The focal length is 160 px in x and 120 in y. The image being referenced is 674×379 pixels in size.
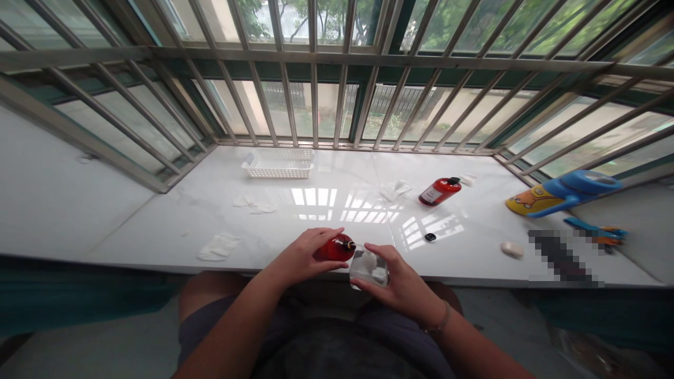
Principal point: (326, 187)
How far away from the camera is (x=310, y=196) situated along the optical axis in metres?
1.302

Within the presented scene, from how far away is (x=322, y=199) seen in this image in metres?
1.304

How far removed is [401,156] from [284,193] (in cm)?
88.6

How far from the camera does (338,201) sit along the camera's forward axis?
1493 mm

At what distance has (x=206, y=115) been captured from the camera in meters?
0.733

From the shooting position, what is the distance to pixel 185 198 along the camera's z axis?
1.875ft

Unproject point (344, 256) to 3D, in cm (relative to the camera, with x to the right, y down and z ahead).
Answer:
(3.8, 19.0, 33.6)

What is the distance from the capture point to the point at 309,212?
1.595 meters

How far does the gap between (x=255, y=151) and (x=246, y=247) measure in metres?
0.503

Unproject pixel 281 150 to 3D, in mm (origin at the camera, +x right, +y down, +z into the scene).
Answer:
(-193, -207, 702)

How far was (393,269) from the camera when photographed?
0.272 meters

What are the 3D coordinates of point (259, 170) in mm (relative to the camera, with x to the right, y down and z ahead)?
(-257, -84, 621)

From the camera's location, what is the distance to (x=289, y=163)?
27.72 inches

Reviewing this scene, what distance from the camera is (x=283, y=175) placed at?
2.058 ft
